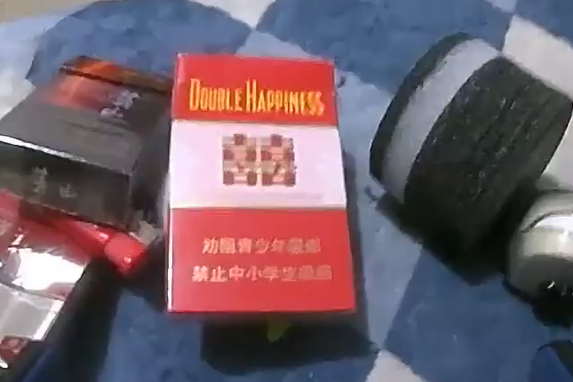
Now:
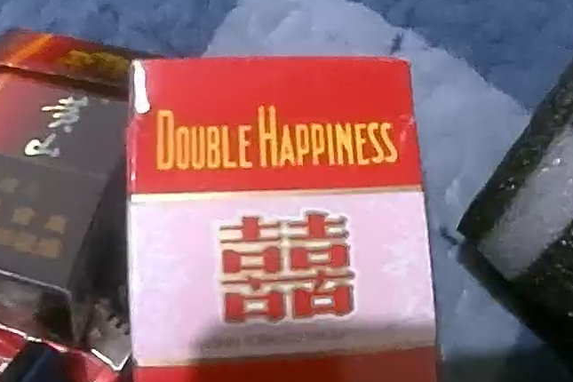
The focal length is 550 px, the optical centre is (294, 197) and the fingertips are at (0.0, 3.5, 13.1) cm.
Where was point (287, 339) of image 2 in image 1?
[258, 197]
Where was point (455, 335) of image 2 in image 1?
[376, 254]
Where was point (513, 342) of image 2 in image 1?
[416, 261]
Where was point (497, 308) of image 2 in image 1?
[405, 239]
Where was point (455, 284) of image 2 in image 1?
[376, 223]
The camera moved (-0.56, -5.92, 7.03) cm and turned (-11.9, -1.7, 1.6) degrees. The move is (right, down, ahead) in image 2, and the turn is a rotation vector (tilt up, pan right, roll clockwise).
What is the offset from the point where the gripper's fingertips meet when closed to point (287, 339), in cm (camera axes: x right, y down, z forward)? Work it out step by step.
In image 1: (258, 197)
Lens distortion: small
With the camera's turn undone = (258, 197) rotated by (11.9, 1.7, -1.6) degrees = (272, 82)
Disparity in y = 82 − 339 = -257 px
Pixels from centre = 82 − 197 = -115 px
Depth = (focal length × move down − pixels from centre × move ahead) / disparity = (550 × (-5.92) − (-115) × 7.03) / (-257) = (-3256 − (-808.45)) / (-257) = -2447.55 / (-257) = 9.5 cm
Right of the camera = (x − centre x) × depth / focal length = (287 − 294) × 9.5 / 550 = -0.1 cm
Down from the camera = (y − centre y) × depth / focal length = (339 − 197) × 9.5 / 550 = 2.5 cm
From the fingertips = (right, down, depth) − fingertips = (-0.1, 2.5, 9.5) − (0.0, 3.5, 13.1) = (-0.1, -1.0, -3.6) cm
Would closing now pinch that exact spot? no
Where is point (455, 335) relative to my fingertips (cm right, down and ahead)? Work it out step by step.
In image 1: (376, 254)
Lens distortion: small
With the camera's turn undone = (376, 254) rotated by (11.9, 1.7, -1.6) degrees = (393, 137)
Disparity in y = 137 − 335 = -198 px
Pixels from centre = 137 − 197 = -60 px
Depth = (focal length × move down − pixels from centre × move ahead) / disparity = (550 × (-5.92) − (-60) × 7.03) / (-198) = (-3256 − (-421.8)) / (-198) = -2834.2 / (-198) = 14.3 cm
Right of the camera ≈ 4.4 cm
Down from the camera ≈ 3.8 cm
From the fingertips = (right, down, depth) − fingertips = (4.4, 3.8, 14.3) − (0.0, 3.5, 13.1) = (4.4, 0.3, 1.2) cm
Would closing now pinch that exact spot? maybe
